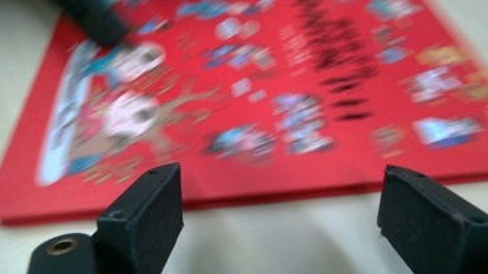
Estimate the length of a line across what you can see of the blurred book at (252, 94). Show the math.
Real size ≈ 24.9 cm
Edges: (20, 116), (487, 72)
Size in pixels = √((487 - 20)² + (116 - 72)²) = 469 px
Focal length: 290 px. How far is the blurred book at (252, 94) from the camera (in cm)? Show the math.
Distance = focal length · real size / size in pixels = 290 · 24.9 / 469 = 15.4 cm
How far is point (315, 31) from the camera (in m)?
0.175
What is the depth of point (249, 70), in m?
0.154
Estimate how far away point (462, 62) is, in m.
0.167
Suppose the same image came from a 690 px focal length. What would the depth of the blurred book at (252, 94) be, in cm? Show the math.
Distance = focal length · real size / size in pixels = 690 · 24.9 / 469 = 36.6 cm
